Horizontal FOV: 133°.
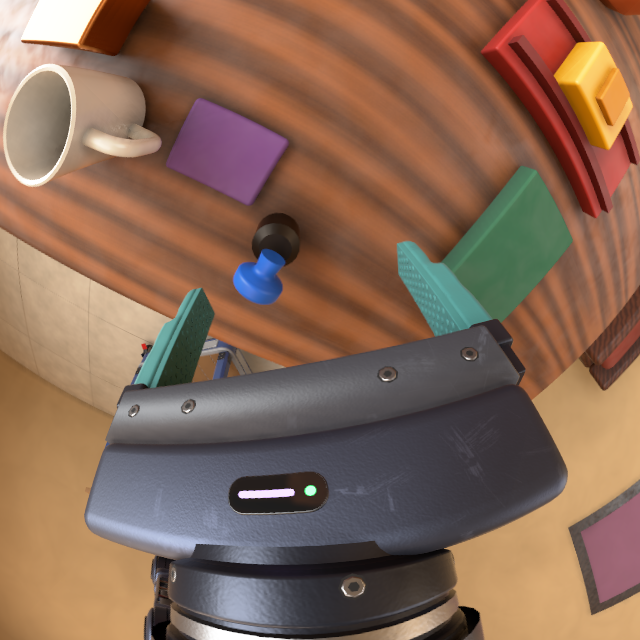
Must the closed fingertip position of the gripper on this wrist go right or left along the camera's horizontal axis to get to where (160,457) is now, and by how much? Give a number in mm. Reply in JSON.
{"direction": "left", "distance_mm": 26}

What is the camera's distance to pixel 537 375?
39.1 centimetres

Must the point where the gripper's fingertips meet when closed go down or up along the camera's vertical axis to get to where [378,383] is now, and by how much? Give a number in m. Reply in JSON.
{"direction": "down", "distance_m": 0.037}

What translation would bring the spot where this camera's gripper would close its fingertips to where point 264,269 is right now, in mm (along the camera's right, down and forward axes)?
(-25, -11, 27)

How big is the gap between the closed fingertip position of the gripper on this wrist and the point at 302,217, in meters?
0.085

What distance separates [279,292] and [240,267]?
3.2 centimetres

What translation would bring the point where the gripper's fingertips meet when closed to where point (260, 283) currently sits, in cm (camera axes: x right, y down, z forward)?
(-2.8, -0.1, 2.8)

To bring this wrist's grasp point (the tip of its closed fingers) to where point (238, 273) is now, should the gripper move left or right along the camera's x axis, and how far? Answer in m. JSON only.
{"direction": "left", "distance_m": 0.043}

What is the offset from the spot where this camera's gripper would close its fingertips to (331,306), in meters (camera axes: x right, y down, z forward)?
(0.022, 0.010, 0.117)

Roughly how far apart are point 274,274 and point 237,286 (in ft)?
0.086

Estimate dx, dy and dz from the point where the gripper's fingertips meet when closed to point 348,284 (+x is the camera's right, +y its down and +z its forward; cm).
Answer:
(3.8, -1.0, 10.3)

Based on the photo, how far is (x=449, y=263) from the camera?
0.757 feet

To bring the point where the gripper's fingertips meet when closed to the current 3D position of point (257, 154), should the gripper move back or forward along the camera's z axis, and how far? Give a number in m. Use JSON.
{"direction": "forward", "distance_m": 0.020}

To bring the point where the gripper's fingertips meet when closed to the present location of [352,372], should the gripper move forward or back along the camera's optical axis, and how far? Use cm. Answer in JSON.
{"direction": "back", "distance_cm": 8.8}

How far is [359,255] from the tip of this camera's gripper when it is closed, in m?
0.103

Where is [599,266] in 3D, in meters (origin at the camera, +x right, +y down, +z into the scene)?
(0.411, -0.079, 0.252)

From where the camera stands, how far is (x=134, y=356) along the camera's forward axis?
1335mm

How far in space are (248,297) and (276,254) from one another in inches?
1.41

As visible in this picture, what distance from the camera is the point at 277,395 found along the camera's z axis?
0.203ft

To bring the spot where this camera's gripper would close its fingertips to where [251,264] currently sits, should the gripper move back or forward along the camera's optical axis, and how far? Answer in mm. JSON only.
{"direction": "forward", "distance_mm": 38}
